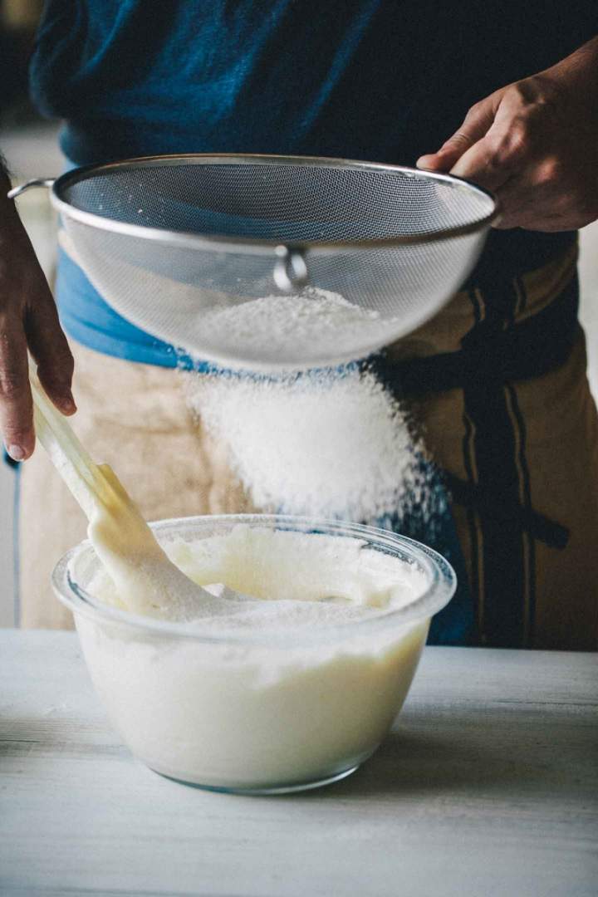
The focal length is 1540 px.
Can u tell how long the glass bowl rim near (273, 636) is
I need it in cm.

Roughly 20.3 centimetres.

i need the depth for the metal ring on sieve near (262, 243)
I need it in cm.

73.4 centimetres from the camera.

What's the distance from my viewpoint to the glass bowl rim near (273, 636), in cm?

It's 74.1 centimetres away.

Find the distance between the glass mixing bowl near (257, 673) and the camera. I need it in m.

Approximately 0.745 metres.

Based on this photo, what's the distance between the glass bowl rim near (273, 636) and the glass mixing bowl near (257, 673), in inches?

About 0.8 inches.

